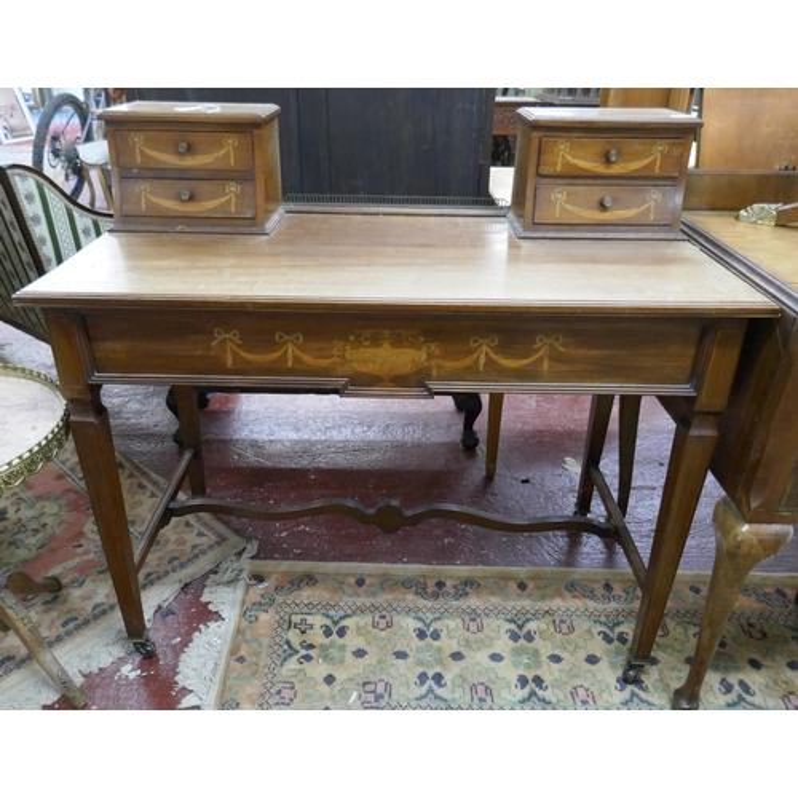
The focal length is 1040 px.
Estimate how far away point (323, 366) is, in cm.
149.5
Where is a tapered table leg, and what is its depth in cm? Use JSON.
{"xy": [672, 529], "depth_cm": 161.2}
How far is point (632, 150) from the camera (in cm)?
164.4
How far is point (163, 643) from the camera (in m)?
1.824
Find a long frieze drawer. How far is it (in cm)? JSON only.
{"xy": [396, 348], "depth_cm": 148.0}
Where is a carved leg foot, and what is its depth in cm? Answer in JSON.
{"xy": [726, 586], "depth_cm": 158.1}
